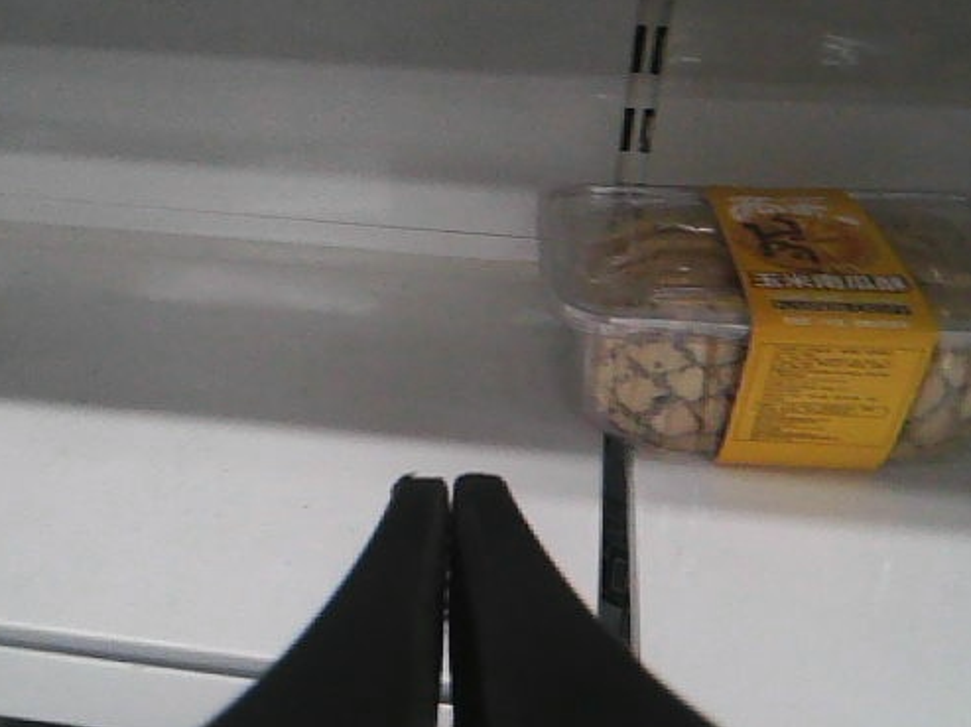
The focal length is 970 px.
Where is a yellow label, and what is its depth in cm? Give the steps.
Pixel: (845, 333)
Opposite edges: (753, 329), (934, 321)
Span in pixels = √((934 - 753)² + (329 - 321)²) = 181 px
Physical span ≈ 7.3 cm
Depth = focal length · physical span / span in pixels = 970 · 7.3 / 181 = 39.1 cm
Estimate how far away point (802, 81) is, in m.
0.56
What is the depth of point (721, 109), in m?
0.57
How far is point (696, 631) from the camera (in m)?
0.36
